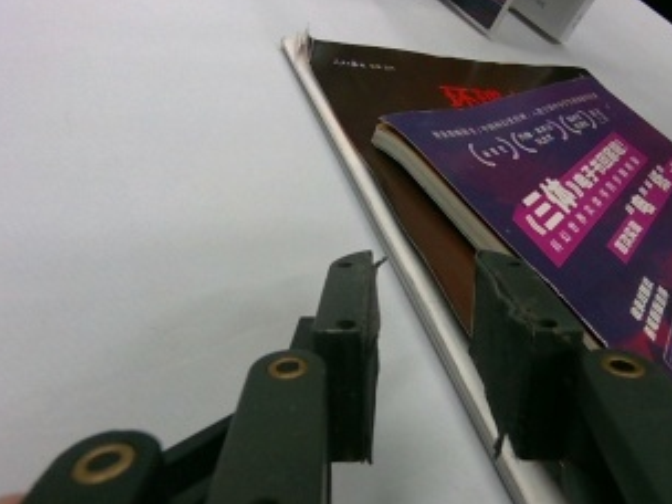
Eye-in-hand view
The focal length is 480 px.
* **lens-to-purple magazine @ column 626, row 213 distance (centimeters):** 18.8
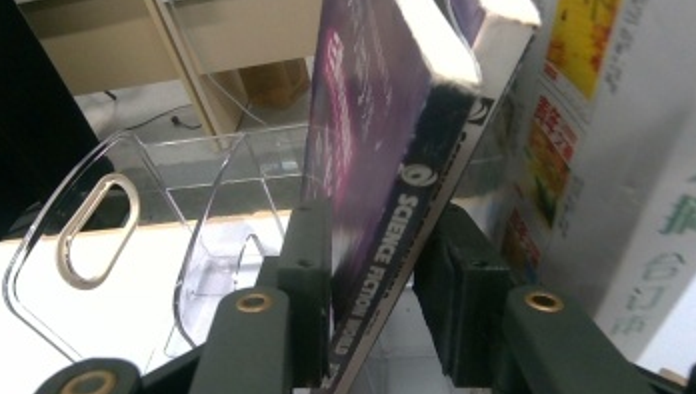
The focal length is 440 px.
* **lens-to-spot at pixel column 135, row 45 distance (centimeters):** 148.9
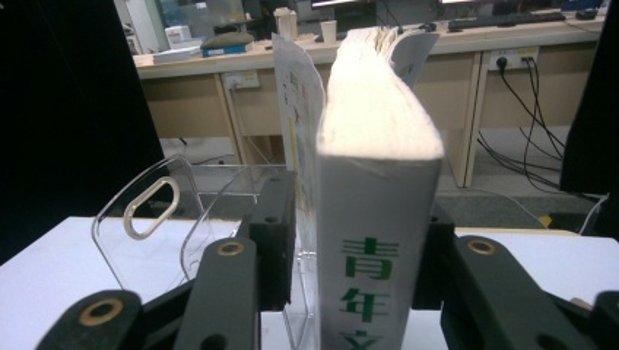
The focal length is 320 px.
* **lens-to-book @ column 375, row 219 distance (centimeters):** 6.0
